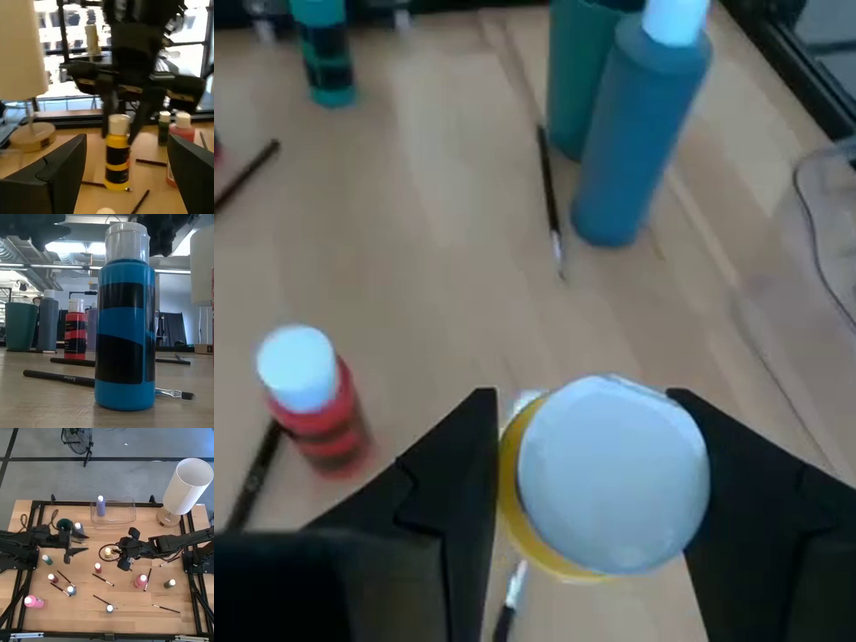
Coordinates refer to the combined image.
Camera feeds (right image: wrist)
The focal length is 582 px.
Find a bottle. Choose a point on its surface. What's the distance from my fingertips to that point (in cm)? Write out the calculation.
Where the fingertips would meet: at (589, 414), depth ~ 10.9 cm
Bottle: at (611, 480), depth ~ 7.7 cm
Forward = object depth - fingertip depth = 7.7 - 10.9 = -3.2 cm
Right of the fingertips ~ 0.0 cm
Down from the fingertips ~ 0.4 cm
Distance = sqrt(forward**2 + right**2 + down**2) = sqrt((-3.2)**2 + 0.0**2 + 0.4**2) = 3.2 cm
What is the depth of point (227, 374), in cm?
30.7
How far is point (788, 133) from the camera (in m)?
0.465
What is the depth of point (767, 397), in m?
0.338
